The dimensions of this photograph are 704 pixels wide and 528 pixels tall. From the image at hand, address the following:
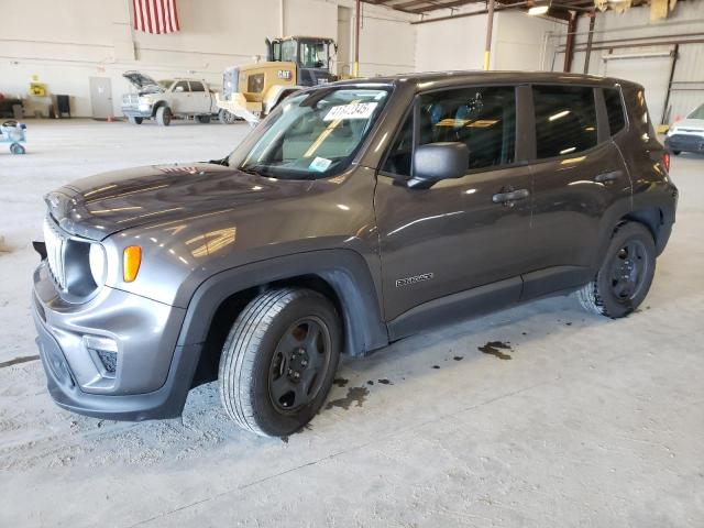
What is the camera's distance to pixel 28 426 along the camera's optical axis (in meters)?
2.36

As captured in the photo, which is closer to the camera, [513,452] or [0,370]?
[513,452]

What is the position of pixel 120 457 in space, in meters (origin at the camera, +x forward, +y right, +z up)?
(2.18, -0.94, -0.79)

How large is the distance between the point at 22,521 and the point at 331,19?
96.2 ft

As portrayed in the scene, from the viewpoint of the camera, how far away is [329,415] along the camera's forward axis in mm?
2480

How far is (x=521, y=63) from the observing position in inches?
1083

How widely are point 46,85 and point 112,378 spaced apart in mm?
25544

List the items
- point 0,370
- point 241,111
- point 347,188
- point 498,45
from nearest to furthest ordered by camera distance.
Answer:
1. point 347,188
2. point 0,370
3. point 241,111
4. point 498,45

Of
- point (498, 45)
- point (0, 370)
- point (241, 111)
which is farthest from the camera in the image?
point (498, 45)

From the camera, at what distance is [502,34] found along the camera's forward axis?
26562 mm

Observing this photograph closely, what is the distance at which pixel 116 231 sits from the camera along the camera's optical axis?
1.92 m

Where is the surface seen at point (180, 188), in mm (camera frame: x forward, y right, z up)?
(2311, -738, 325)

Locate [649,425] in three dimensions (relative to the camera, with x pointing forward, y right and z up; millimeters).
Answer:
(2424, 1346, -729)

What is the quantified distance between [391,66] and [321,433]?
30709 millimetres

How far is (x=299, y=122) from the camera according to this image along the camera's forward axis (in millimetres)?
2951

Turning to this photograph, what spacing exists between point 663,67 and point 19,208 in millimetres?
24643

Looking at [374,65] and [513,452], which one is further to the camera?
[374,65]

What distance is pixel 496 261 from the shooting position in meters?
2.82

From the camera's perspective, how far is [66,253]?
6.79 ft

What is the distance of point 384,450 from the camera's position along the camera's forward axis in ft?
7.35

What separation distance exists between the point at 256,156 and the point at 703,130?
13.4 meters

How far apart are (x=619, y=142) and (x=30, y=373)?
364cm

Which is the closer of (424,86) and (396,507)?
(396,507)
